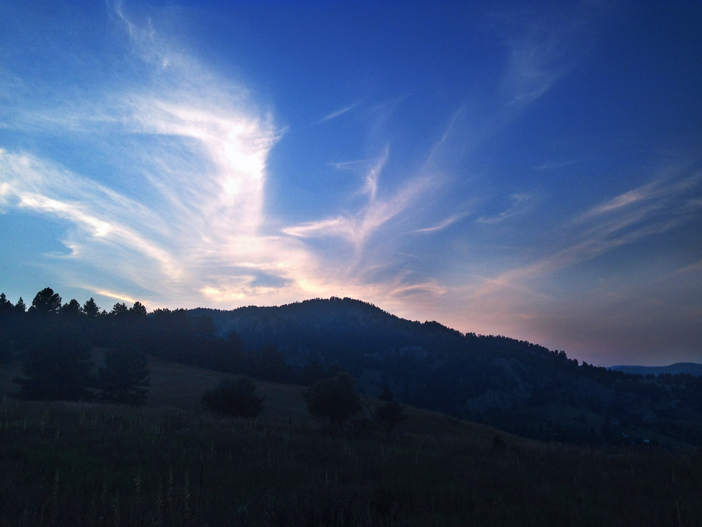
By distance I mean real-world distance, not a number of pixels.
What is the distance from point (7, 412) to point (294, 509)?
14.9 metres

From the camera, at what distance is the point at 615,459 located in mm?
12633

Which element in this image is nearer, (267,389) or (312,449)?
(312,449)

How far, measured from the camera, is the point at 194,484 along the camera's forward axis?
714 cm

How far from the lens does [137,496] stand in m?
5.99

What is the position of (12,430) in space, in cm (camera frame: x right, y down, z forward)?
(-1003, 494, 1102)

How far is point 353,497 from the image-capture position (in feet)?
21.3

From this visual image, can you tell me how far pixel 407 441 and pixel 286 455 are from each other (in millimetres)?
6998

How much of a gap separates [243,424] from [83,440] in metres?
6.53

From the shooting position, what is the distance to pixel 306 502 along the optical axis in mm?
5934

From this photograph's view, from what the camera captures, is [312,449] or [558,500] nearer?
[558,500]

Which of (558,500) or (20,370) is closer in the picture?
(558,500)

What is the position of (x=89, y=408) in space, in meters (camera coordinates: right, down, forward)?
(-12.14, 6.74, 17.27)

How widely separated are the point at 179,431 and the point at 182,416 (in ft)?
16.9

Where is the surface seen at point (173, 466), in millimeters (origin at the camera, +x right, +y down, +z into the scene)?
(-3975, 4543, 8352)

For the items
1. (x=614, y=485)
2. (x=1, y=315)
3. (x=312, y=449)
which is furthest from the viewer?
(x=1, y=315)

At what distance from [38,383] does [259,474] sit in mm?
42397

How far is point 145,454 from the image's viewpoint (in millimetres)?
9039

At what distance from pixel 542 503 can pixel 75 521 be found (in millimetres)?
7752

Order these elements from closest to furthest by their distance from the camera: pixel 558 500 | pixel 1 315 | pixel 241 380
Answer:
pixel 558 500 < pixel 241 380 < pixel 1 315

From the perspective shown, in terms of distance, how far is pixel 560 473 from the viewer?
10.0 metres

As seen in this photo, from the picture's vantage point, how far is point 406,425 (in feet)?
173

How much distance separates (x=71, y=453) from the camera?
28.5 ft
